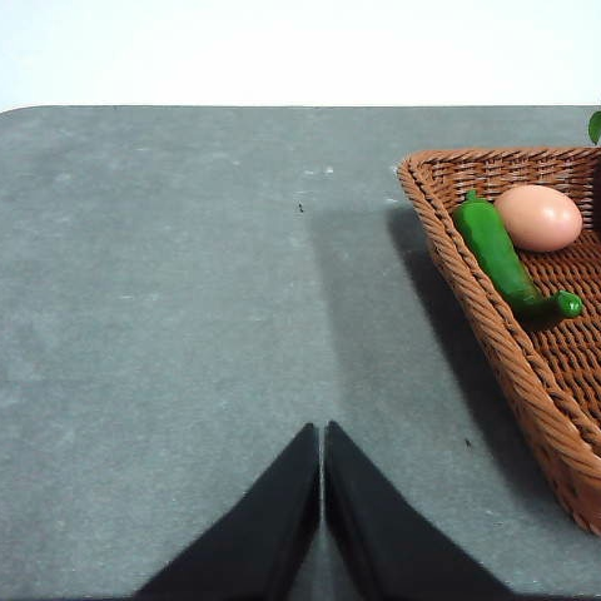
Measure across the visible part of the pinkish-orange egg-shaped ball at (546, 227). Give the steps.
Real size ≈ 4.8 cm
Edge pixels: (525, 185), (558, 250)
Size in pixels = √((558 - 525)² + (250 - 185)²) = 73 px
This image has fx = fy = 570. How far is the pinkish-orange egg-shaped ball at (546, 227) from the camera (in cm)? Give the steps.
Depth = focal length × real size / size in pixels = 570 × 4.8 / 73 = 37.5 cm
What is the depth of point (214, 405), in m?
0.28
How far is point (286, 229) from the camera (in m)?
0.44
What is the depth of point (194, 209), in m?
0.46
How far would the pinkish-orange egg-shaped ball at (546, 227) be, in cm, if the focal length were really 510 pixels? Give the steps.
Depth = focal length × real size / size in pixels = 510 × 4.8 / 73 = 33.5 cm
